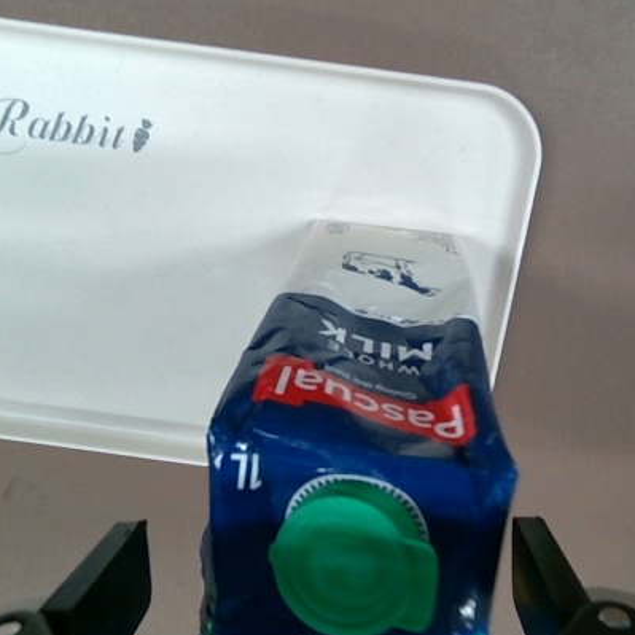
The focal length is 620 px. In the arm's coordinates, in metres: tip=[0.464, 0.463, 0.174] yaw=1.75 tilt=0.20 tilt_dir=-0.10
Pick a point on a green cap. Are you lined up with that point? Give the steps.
Green cap: pixel (355, 560)
Where the gripper would land: (330, 529)
Error right in the image ≈ 0.009 m
Error up in the image ≈ 0.018 m, ignoring height (the point only appears below the landing spot because of the viewpoint)
Image right, in the arm's axes = (cos(yaw), sin(yaw)) = (cos(1.75), sin(1.75)) = (-0.178, 0.984)
Image up, in the arm's axes = (-sin(yaw), cos(yaw)) = (-0.984, -0.178)
Move = error right × image right + error up × image up = 0.009 × (-0.178, 0.984) + 0.018 × (-0.984, -0.178) = (-0.019, 0.006) m
Target = tip + move = (0.464, 0.463) + (-0.019, 0.006) = (0.445, 0.469) m
Distance to move = √((-0.019)² + 0.006²) = 0.01992 m
Lined up (within 0.02 m)? 0.01992 < 0.02, so yes
